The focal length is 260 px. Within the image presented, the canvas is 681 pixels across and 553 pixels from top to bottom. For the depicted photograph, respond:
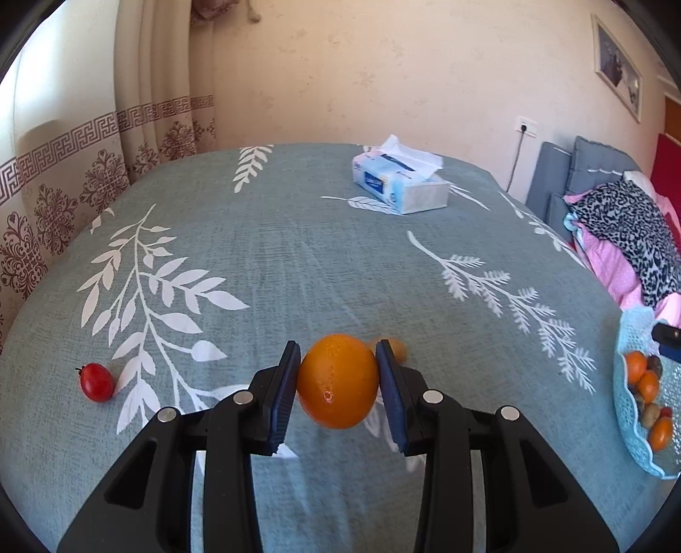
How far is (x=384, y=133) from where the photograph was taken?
992mm

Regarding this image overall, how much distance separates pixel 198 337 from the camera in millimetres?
175

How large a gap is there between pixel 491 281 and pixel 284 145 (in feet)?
1.399

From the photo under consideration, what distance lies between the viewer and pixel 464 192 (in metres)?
0.410

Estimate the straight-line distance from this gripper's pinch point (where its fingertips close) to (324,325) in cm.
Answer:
6.5

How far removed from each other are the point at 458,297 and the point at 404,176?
0.174 metres

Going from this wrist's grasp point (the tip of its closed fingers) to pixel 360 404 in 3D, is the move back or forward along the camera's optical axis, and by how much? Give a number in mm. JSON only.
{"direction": "back", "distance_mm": 30}

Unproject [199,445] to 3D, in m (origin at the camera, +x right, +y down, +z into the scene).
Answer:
(-0.044, 0.052, 0.063)

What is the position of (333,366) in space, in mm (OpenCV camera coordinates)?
(-2, 35, 102)

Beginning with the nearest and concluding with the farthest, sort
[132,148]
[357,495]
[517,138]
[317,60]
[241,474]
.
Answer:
1. [241,474]
2. [357,495]
3. [132,148]
4. [317,60]
5. [517,138]

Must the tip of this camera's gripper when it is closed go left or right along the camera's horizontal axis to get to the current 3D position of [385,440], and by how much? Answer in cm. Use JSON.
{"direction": "right", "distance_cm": 2.9}

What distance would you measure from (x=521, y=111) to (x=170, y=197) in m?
1.559

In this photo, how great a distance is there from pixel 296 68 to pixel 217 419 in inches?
44.44

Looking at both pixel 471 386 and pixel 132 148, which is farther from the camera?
pixel 132 148

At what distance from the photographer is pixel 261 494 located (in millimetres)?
102

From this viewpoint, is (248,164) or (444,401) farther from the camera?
(248,164)

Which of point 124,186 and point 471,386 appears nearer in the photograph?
point 471,386

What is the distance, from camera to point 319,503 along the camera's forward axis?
0.102 metres

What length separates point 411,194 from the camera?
0.309 metres

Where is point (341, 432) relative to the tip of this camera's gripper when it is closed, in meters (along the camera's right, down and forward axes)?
(0.002, 0.054, 0.005)

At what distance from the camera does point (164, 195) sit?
13.56 inches

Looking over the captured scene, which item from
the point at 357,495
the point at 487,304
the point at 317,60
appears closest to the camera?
the point at 357,495

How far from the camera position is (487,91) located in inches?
33.58

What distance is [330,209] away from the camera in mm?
318

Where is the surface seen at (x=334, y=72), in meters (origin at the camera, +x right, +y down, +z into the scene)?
(-0.014, -0.828, 0.797)

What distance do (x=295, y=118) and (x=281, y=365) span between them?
3.532 ft

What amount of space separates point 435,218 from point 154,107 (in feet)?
2.477
